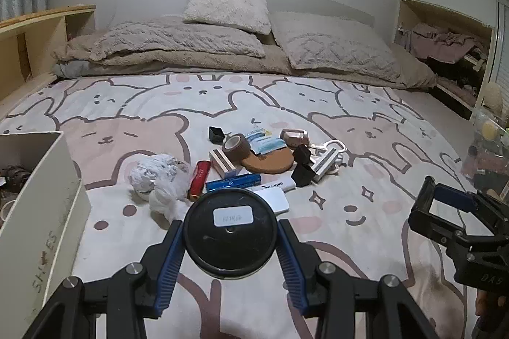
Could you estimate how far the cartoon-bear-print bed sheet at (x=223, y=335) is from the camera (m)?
0.160 m or so.

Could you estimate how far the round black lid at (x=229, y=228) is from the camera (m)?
0.109 m or so.

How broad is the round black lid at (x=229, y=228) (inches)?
Probably around 1.8 in.

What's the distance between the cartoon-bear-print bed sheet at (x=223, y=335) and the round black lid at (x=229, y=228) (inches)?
Approximately 5.1 in.

